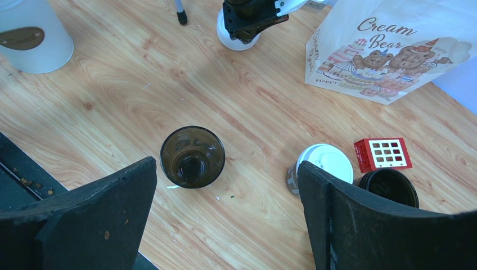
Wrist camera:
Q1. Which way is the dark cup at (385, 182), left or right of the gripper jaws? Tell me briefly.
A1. Looks like right.

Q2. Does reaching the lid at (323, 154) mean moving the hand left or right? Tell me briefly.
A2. Right, no doubt.

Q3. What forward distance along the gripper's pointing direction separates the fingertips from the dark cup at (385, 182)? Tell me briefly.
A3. Approx. 10.7 cm.

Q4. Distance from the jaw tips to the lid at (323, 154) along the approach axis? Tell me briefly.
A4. Around 12.7 cm to go.

